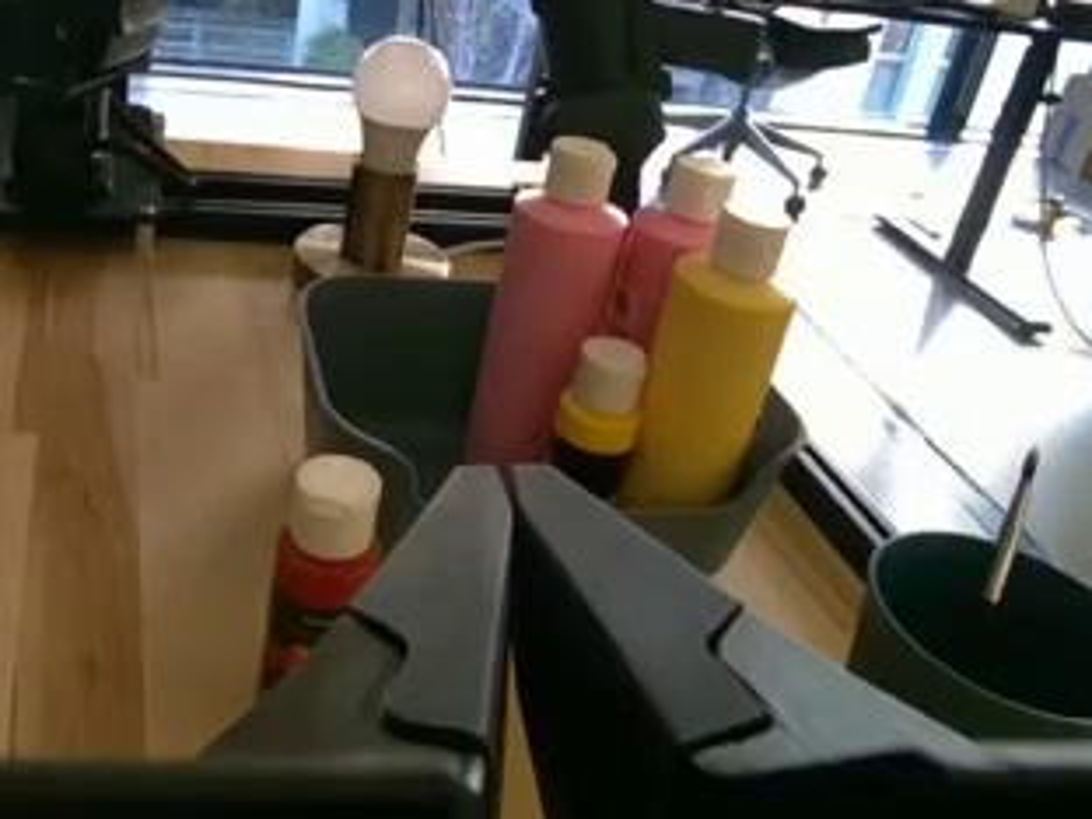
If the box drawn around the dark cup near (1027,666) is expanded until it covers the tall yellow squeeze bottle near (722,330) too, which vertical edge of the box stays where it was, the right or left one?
right

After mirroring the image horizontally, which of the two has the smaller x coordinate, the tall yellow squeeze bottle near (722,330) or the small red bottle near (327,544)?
the tall yellow squeeze bottle

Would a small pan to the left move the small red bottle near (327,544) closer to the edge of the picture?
no

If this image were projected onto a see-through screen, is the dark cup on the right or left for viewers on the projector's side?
right

